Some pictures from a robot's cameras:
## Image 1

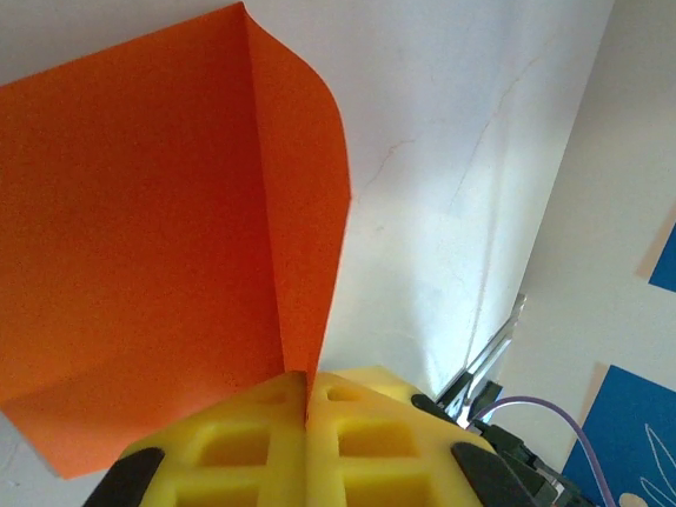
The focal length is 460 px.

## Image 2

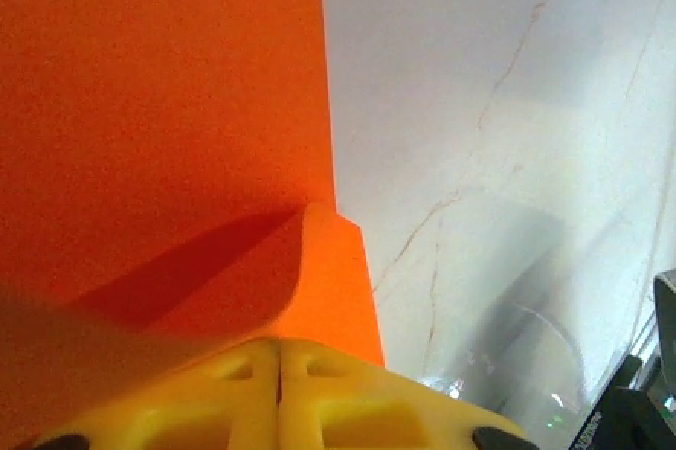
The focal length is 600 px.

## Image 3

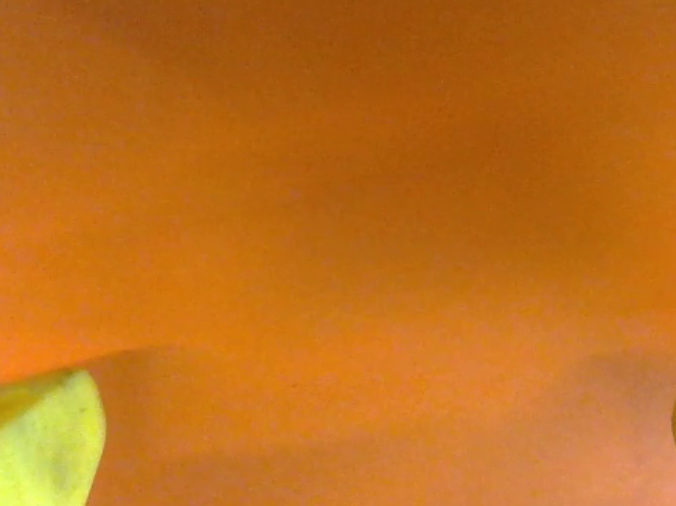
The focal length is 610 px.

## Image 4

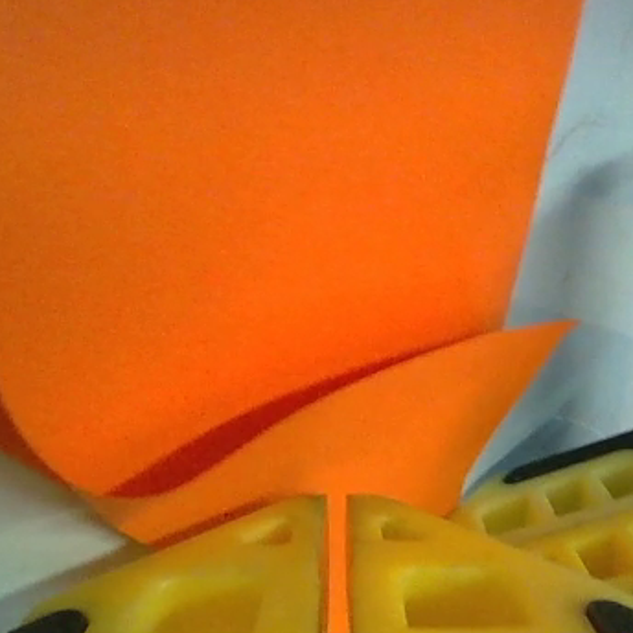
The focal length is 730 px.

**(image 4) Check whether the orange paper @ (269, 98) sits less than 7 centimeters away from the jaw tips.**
yep

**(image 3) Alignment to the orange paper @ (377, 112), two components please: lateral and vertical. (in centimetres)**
left 0.2 centimeters, up 3.9 centimeters

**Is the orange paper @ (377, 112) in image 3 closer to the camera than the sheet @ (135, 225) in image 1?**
yep

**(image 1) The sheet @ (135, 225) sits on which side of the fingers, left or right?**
left

